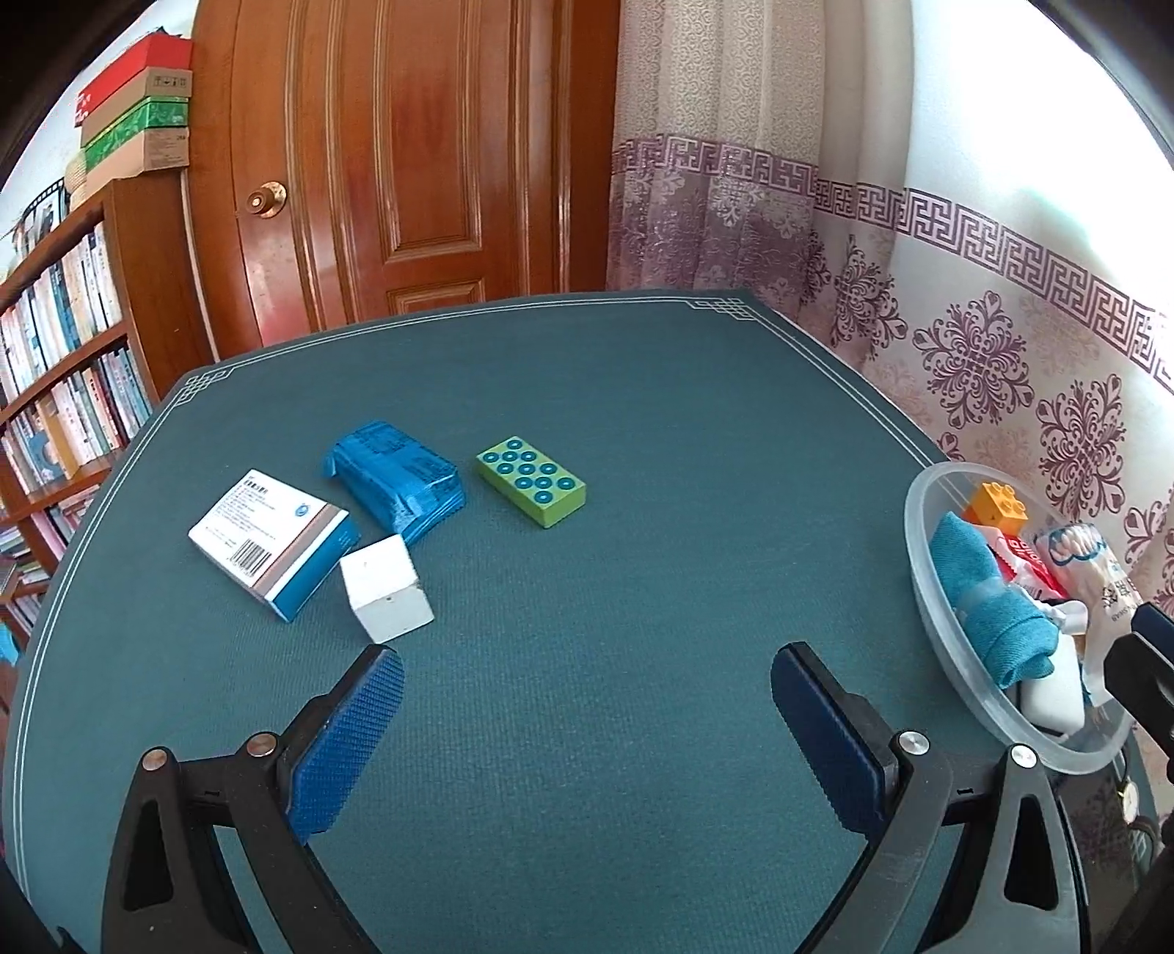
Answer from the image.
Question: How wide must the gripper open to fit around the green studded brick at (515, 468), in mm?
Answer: 31 millimeters.

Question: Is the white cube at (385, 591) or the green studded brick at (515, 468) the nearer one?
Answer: The white cube.

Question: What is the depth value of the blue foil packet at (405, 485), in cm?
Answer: 21.7 centimeters.

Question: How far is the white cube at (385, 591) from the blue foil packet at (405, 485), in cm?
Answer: 7.1 centimeters.

